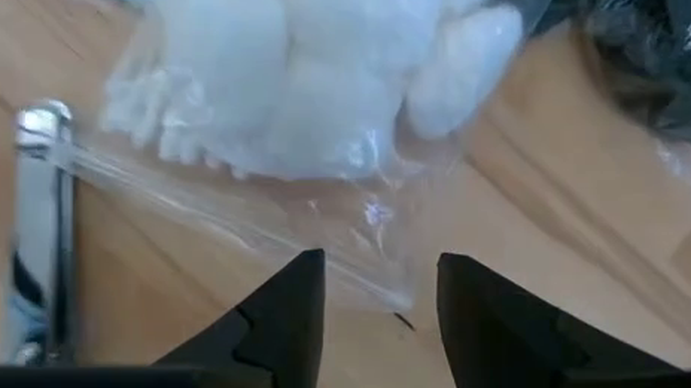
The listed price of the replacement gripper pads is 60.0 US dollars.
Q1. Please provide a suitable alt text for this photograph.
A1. A robot gripper is positioned above a clear plastic bag with white contents on a light brown surface.

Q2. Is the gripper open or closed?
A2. It is open.

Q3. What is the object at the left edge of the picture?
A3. It is a shiny, silver-coloured metallic object with a rounded upper end.

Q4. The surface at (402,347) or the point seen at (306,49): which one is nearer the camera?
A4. the point seen at (306,49)

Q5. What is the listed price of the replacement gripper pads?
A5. 60.0 US dollars

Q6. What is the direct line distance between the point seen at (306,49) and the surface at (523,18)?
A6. 55 mm

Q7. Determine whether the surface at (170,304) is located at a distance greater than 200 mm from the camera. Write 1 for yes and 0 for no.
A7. 0

